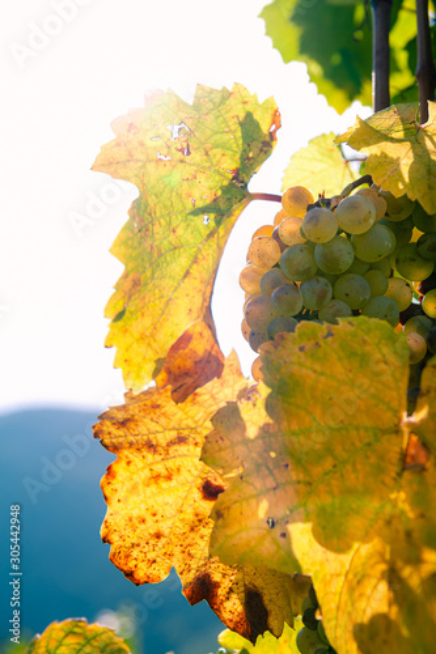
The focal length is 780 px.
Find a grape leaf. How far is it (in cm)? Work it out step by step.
Position in the image: (177, 213)
Endpoints: (127, 386), (214, 90)
Span in pixels = √((214 − 127)² + (386 − 90)²) = 309 px
Physical span ≈ 13.0 cm
Distance = focal length × physical span / span in pixels = 780 × 13.0 / 309 = 32.8 cm
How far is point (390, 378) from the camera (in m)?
0.215
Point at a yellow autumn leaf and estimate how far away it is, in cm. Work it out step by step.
Position in the image: (183, 495)
Endpoints: (170, 351), (244, 636)
Span in pixels = √((244 − 170)² + (636 − 351)²) = 294 px
Physical span ≈ 10.3 cm
Distance = focal length × physical span / span in pixels = 780 × 10.3 / 294 = 27.3 cm
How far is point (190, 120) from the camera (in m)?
0.326
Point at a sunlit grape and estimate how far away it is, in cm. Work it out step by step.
Position in the image: (355, 215)
Endpoints: (339, 225), (372, 203)
Span in pixels = √((372 − 339)² + (225 − 203)²) = 40 px
Physical span ≈ 1.3 cm
Distance = focal length × physical span / span in pixels = 780 × 1.3 / 40 = 25.4 cm
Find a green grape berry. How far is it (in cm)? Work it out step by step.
Position in the image: (373, 243)
Endpoints: (355, 251), (394, 236)
Span in pixels = √((394 − 355)² + (251 − 236)²) = 42 px
Physical span ≈ 1.4 cm
Distance = focal length × physical span / span in pixels = 780 × 1.4 / 42 = 26.0 cm
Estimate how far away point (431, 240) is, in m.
0.259
